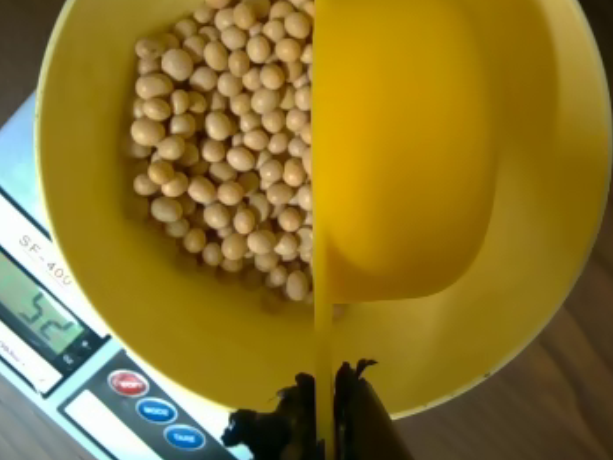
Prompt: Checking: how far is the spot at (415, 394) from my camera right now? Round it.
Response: 13cm

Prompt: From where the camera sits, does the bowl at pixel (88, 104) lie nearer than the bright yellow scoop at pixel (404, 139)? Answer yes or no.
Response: no

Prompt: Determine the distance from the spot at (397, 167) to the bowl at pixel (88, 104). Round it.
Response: 7cm

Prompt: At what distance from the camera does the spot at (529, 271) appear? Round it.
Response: 13cm

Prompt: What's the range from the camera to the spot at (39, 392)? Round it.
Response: 21cm

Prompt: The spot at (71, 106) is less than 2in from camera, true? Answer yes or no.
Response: no

